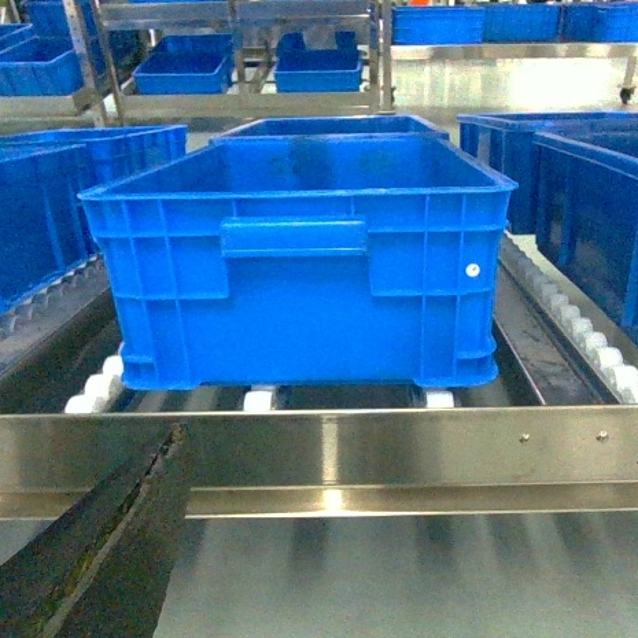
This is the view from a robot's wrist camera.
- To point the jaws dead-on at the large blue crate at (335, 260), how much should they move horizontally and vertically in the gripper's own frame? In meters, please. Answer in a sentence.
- Move the gripper 0.030 m to the left and 0.095 m down.
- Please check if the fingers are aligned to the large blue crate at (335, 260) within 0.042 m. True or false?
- False.
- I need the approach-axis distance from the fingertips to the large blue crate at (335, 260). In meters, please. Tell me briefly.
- Estimated 0.297 m.
